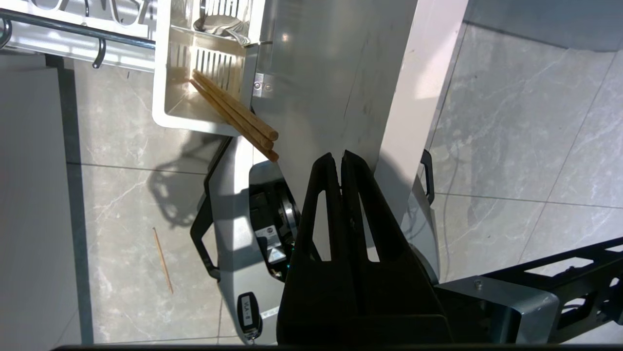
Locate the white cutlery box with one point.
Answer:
(167, 105)

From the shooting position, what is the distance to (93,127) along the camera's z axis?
30.71 inches

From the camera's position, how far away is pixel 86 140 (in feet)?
2.573

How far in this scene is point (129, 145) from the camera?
80.8cm

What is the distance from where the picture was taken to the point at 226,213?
26.50 inches

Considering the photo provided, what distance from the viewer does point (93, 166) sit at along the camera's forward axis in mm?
805

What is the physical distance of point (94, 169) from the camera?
31.84 inches

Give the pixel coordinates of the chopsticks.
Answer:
(233, 114)

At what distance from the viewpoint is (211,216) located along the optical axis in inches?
27.82
